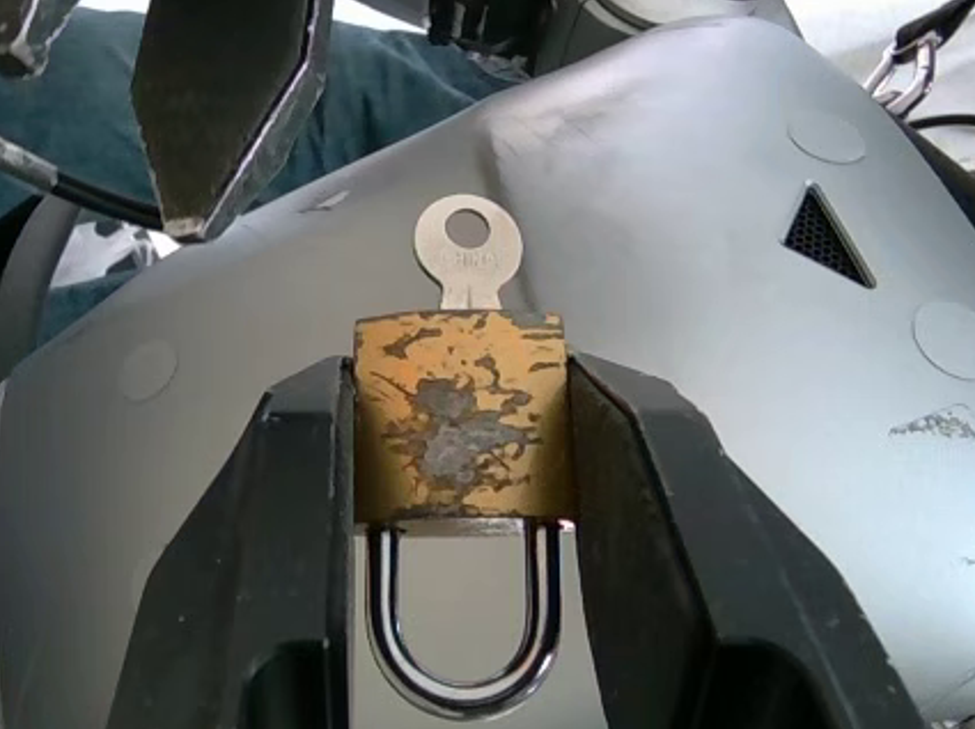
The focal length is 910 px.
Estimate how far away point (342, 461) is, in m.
0.08
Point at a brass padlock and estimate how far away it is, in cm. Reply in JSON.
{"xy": [462, 422], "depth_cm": 9.3}
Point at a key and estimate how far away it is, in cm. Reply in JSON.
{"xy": [466, 253], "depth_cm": 11.3}
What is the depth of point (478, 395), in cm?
9.4
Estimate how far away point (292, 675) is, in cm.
6.2
